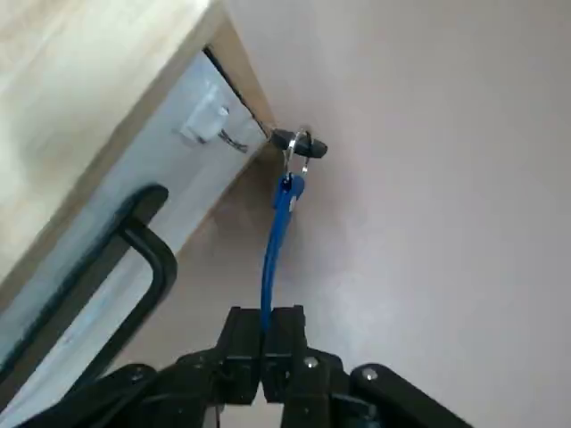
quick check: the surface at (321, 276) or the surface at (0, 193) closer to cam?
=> The surface at (0, 193).
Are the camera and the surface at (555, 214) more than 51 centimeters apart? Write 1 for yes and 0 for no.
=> 0
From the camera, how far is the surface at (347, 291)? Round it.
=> 31 centimeters.
